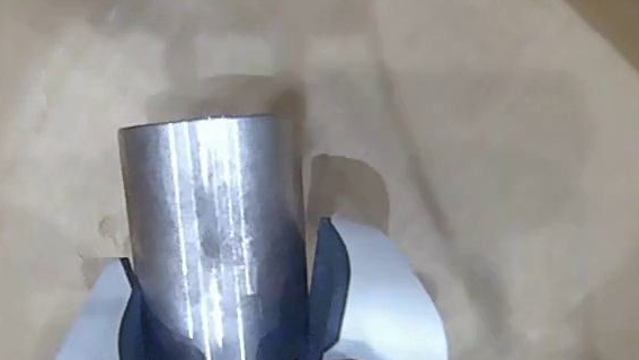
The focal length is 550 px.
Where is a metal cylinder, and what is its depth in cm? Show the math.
Pixel: (213, 240)
Endpoints: (131, 257), (305, 240)
Apparent size = √((305 - 131)² + (257 - 240)²) = 175 px
Actual size ≈ 3.4 cm
Distance from the camera = focal length × actual size / apparent size = 550 × 3.4 / 175 = 10.7 cm
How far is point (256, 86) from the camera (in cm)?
13.0
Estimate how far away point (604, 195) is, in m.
0.130
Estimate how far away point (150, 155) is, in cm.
10.2
